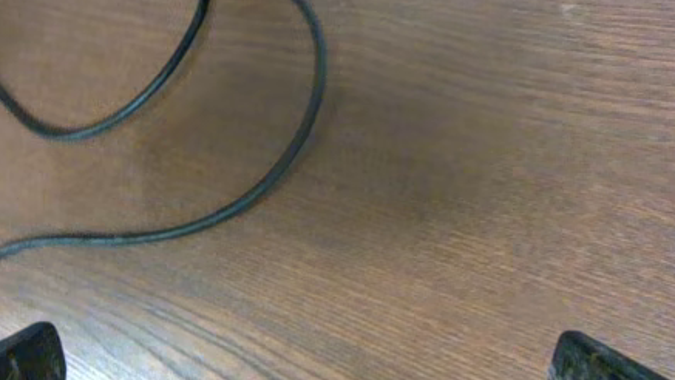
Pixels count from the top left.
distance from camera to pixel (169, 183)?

Roughly 10.8 in

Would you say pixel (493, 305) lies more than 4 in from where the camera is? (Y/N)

Y

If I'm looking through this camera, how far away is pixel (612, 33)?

Roughly 8.7 in

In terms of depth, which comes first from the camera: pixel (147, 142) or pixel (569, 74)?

Pixel (569, 74)

